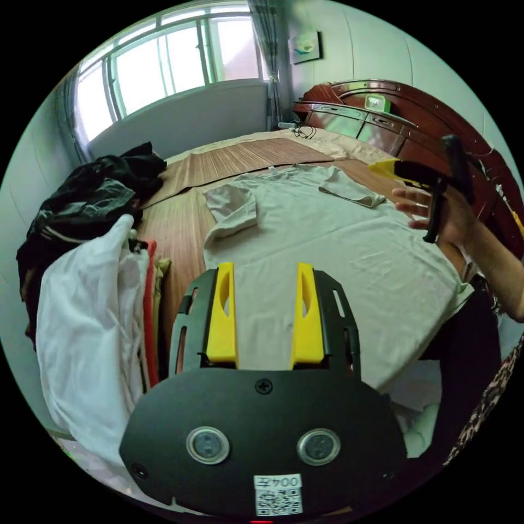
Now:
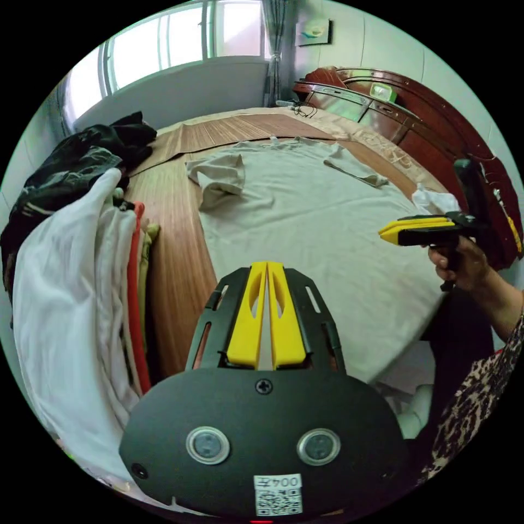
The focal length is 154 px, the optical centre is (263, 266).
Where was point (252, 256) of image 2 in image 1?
[247, 289]
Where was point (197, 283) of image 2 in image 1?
hidden
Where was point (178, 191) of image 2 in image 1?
[186, 227]
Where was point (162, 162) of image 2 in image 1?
[172, 196]
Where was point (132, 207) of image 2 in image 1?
[146, 246]
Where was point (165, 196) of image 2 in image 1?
[174, 231]
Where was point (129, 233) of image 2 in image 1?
[143, 272]
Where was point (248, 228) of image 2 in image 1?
[245, 263]
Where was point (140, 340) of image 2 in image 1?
[153, 357]
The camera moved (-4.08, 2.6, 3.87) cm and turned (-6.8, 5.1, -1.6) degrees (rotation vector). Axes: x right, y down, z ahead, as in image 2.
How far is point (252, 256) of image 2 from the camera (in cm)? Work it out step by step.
Same point in image 1: (247, 289)
Lens distortion: small
Corrected for the turn = (247, 289) rotated by (6.8, -5.1, 1.6) degrees = (233, 270)
Disparity in x = 233 − 252 = -19 px
Pixels from centre = 233 − 263 = -30 px
Depth = (focal length × move right − pixels from centre × move ahead) ÷ disparity = (154 × (-4.08) − (-30) × 3.87) ÷ (-19) = (-628.32 − (-116.1)) ÷ (-19) = -512.22 ÷ (-19) = 27.0 cm
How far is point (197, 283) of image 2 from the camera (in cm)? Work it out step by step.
Same point in image 1: hidden, so can't triangulate
Estimated depth ≈ 23.6 cm
